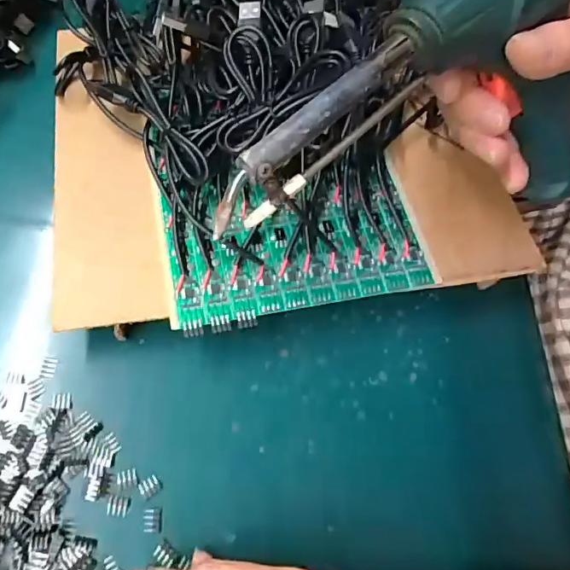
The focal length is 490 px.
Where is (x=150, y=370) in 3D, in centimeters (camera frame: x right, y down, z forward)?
(-7.4, 4.5, 26.9)

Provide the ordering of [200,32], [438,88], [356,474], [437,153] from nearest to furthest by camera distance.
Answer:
[438,88] < [200,32] < [356,474] < [437,153]

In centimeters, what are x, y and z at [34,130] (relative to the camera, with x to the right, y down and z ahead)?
(-17.5, -10.7, 30.6)

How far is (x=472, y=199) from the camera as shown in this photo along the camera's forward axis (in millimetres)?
289

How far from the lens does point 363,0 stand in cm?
31.4

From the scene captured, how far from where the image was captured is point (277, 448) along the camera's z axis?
0.874 feet

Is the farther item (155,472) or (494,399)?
(494,399)

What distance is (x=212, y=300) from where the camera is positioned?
0.815ft

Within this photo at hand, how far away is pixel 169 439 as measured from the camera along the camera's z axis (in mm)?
261

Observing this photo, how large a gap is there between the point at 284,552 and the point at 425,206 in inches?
7.34

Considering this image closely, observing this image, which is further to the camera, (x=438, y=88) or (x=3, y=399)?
(x=3, y=399)

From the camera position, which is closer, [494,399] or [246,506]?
[246,506]

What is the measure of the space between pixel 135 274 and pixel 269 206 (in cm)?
9.4

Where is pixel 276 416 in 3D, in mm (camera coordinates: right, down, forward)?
(-7, 65, 272)

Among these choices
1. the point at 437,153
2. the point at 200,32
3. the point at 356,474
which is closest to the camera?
the point at 200,32

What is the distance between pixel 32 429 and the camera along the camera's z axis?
0.249 metres

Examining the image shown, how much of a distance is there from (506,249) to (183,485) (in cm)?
20.7

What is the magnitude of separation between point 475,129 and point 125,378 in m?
0.216

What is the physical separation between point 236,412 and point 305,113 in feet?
0.527

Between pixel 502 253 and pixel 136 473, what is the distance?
22.1cm

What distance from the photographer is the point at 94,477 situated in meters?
0.246

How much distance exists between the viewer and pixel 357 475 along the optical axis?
271 mm

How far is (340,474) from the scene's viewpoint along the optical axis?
26.8cm
